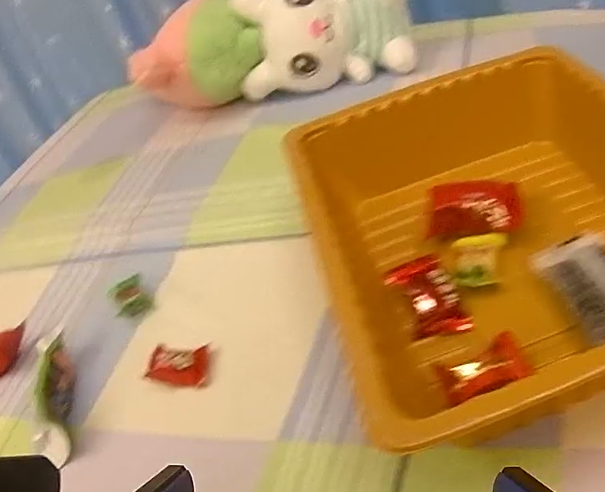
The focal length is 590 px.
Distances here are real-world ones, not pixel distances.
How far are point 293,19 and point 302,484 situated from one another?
0.467 m

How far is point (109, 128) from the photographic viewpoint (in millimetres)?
791

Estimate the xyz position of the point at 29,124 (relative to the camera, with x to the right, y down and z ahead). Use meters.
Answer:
(-0.554, -0.261, 1.111)

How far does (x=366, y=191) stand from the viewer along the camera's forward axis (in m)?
0.430

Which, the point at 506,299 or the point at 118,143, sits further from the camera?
the point at 118,143

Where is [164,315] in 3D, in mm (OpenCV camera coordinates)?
(-101, 49, 424)

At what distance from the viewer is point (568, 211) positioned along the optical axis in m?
0.357

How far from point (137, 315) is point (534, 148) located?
0.322m

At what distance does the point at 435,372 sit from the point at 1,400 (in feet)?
1.111

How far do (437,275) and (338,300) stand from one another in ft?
0.275

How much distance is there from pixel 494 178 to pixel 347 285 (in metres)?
0.182

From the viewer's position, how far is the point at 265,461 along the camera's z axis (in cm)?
29.7

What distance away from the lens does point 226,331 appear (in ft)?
1.268

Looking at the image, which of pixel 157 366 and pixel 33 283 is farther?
pixel 33 283

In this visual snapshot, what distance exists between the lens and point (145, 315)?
1.420 ft

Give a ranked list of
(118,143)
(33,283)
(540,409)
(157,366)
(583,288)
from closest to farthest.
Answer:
(540,409) < (583,288) < (157,366) < (33,283) < (118,143)

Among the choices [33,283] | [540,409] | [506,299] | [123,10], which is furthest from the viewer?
[123,10]

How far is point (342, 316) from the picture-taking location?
10.49 inches

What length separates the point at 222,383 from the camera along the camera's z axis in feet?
1.156

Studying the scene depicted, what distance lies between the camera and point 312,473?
0.282 m

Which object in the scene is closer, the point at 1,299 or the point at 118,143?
the point at 1,299

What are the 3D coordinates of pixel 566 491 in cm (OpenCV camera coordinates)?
(11.5, 10.4, 22.5)

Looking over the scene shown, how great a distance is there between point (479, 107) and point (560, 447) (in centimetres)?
25.6
